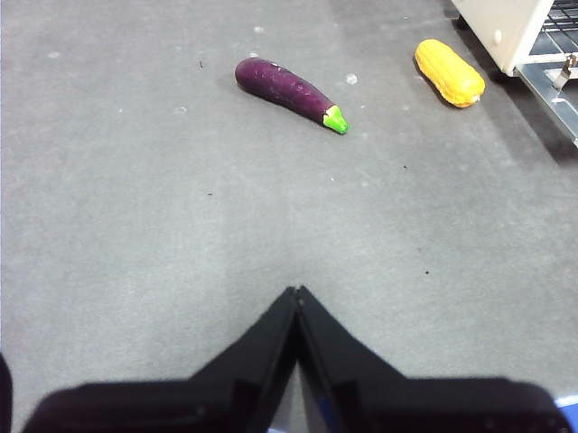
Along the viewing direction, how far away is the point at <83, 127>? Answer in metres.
0.499 metres.
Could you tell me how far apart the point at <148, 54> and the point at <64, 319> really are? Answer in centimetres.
40.5 centimetres
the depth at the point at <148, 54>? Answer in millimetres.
I'd estimate 596 millimetres.
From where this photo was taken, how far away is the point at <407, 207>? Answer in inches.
Somewhere near 16.7 inches.
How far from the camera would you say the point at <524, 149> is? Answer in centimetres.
47.6 centimetres.
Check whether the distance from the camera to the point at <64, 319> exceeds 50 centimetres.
no
